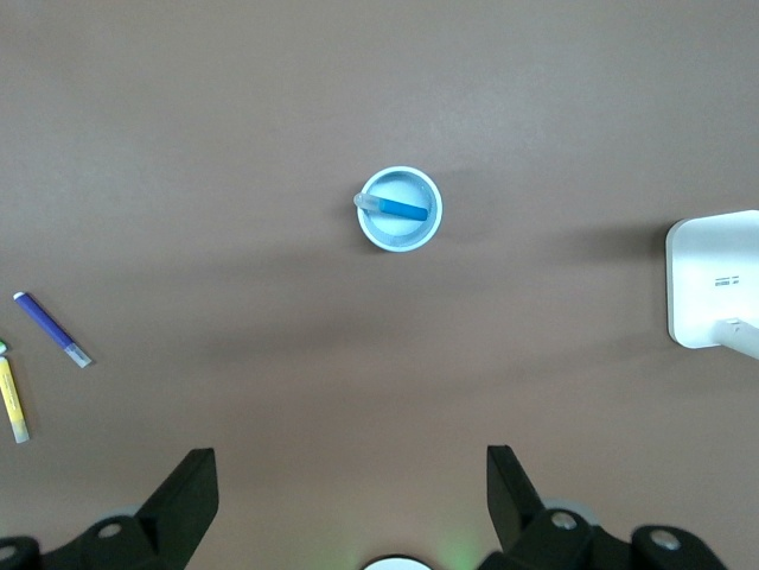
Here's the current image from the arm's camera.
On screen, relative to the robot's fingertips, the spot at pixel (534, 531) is lower.
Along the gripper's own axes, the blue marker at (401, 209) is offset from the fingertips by 0.036 m right, 0.105 m up and 0.375 m forward.
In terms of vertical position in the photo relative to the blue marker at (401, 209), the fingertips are further down.
